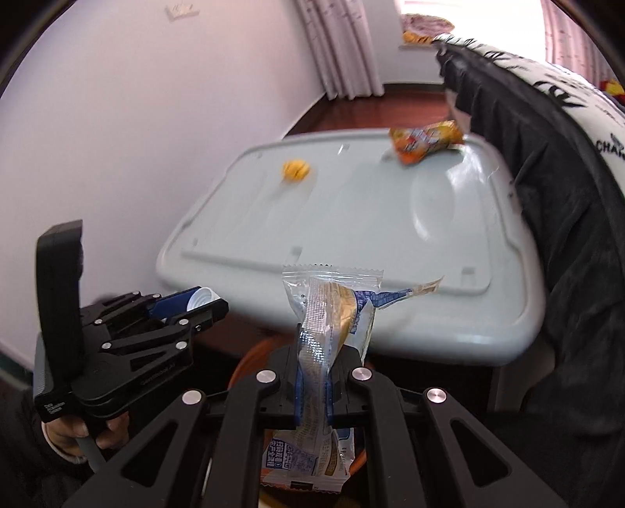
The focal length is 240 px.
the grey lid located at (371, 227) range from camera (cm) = 32.5
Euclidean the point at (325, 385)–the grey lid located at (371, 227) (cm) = 27.5
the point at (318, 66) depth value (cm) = 143.7
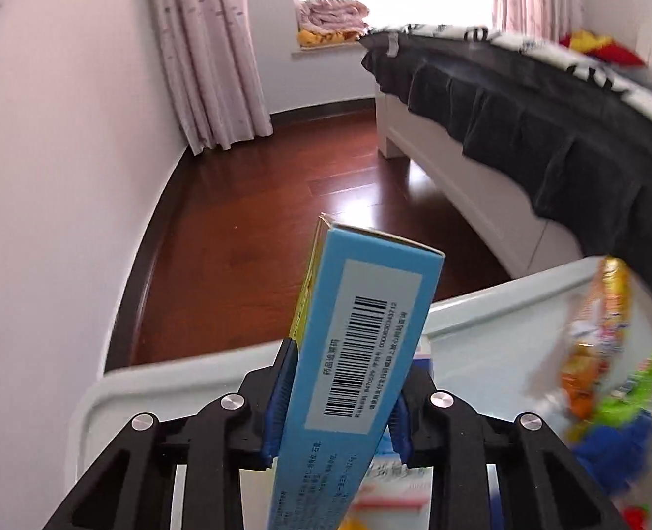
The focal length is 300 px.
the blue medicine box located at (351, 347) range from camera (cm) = 7.3
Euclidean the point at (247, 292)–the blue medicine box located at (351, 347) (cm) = 77.3
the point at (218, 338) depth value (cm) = 71.5
